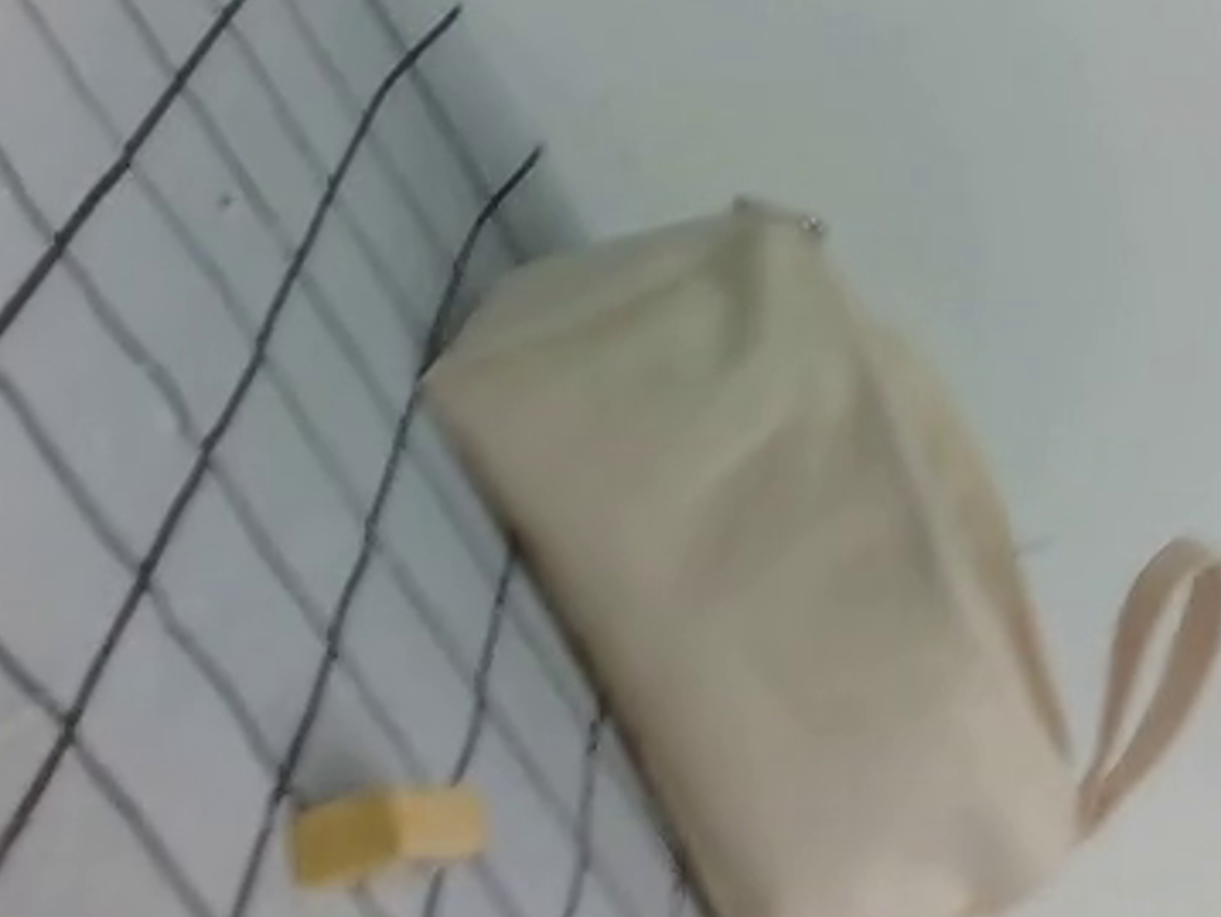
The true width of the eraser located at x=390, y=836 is 1.6 centimeters.
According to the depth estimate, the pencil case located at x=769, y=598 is 49.9 centimeters from the camera.
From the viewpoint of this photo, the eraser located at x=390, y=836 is 37.7 centimeters away.
